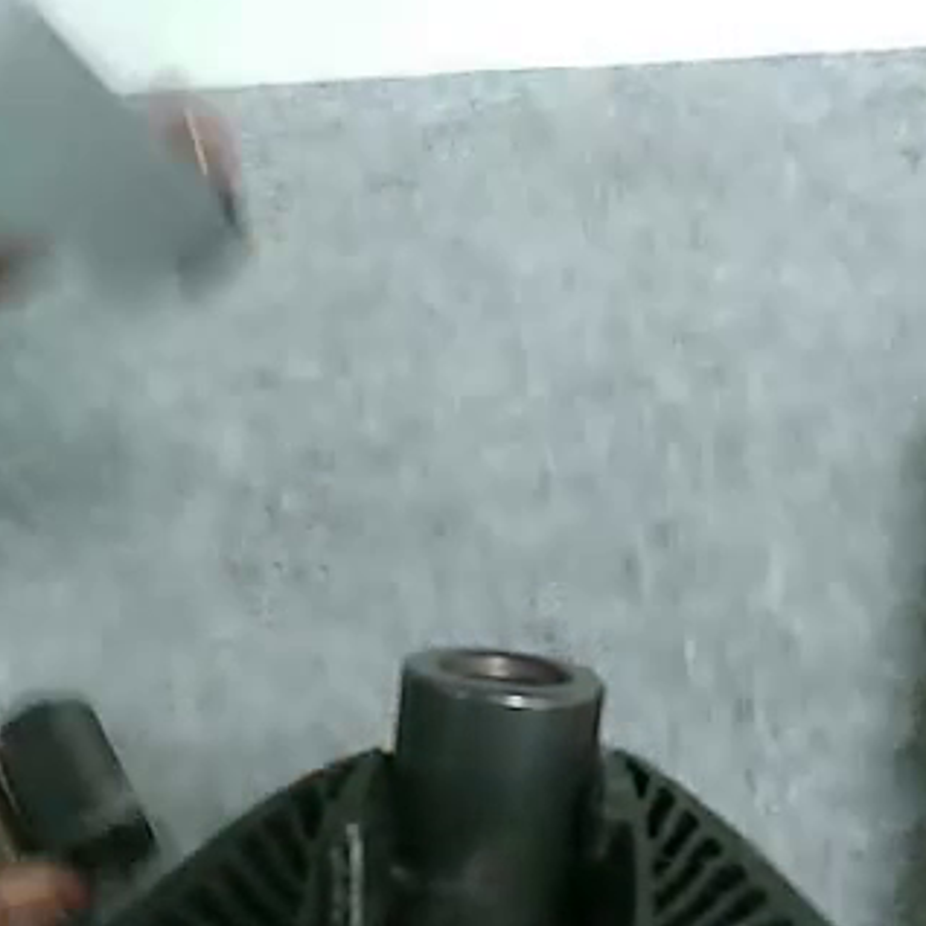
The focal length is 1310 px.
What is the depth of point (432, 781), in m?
0.118
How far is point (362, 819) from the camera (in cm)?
11.3
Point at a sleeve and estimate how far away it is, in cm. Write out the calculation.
Location: (490, 738)
Endpoints: (392, 852), (576, 880)
Apparent size = √((576 − 392)² + (880 − 852)²) = 186 px
Real size ≈ 1.7 cm
Distance from the camera = focal length × real size ÷ apparent size = 1310 × 1.7 ÷ 186 = 12.0 cm
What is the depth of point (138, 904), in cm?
9.7
